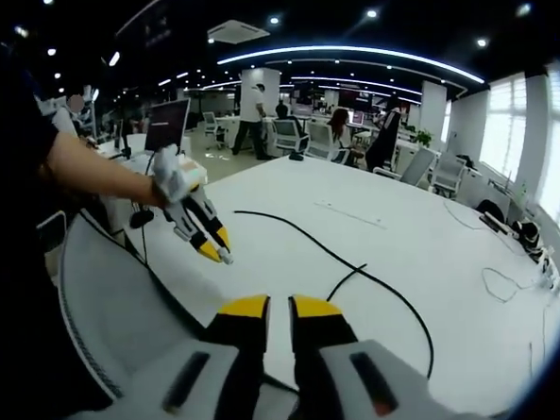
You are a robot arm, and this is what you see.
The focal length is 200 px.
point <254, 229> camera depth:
586 mm
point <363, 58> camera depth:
3531 mm
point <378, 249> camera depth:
518 mm
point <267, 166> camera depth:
1117 mm
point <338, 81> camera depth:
5076 mm
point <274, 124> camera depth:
3029 mm
